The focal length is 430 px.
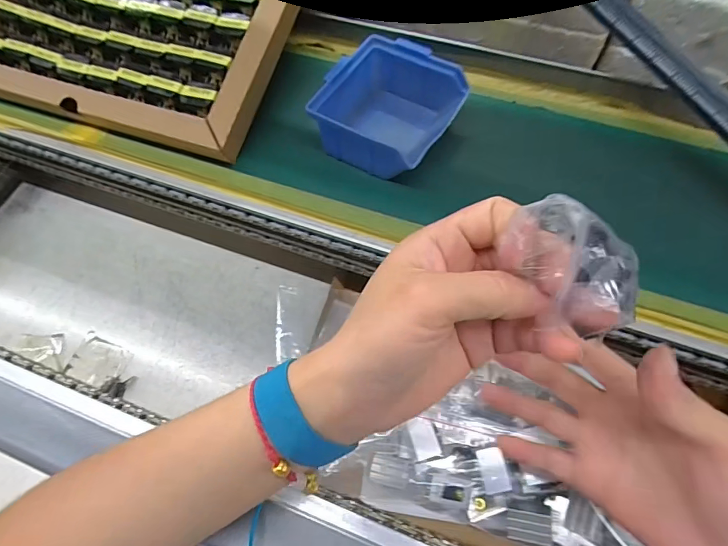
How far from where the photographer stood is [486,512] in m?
0.321

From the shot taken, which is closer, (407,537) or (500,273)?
(500,273)

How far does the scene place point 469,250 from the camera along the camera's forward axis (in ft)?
0.629

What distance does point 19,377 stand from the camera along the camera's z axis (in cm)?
29.4

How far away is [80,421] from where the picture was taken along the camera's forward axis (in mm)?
270

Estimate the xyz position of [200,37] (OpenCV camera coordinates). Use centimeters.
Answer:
(-14.0, -20.2, 36.9)

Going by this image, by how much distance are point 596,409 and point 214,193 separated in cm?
31.6

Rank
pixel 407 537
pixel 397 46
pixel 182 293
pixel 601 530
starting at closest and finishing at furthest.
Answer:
pixel 407 537, pixel 601 530, pixel 397 46, pixel 182 293

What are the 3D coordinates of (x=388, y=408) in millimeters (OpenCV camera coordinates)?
(11, 58, 185)

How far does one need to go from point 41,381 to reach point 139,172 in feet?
0.596

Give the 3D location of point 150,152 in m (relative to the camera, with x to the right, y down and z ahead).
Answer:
(-0.181, -0.102, 0.364)

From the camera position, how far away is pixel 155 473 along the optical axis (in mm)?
191

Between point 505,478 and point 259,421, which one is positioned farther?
point 505,478

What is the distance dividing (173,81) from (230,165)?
0.262 ft

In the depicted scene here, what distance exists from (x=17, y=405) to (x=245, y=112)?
26.0cm

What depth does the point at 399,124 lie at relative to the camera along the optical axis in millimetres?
370

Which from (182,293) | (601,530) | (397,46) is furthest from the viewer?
(182,293)

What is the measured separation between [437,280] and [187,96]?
284mm

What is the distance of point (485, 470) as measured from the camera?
316mm

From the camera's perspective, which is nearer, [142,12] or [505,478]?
[505,478]

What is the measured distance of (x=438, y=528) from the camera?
0.329 meters

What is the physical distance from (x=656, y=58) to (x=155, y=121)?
1.268 feet

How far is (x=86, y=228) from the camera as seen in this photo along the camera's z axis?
1.566ft
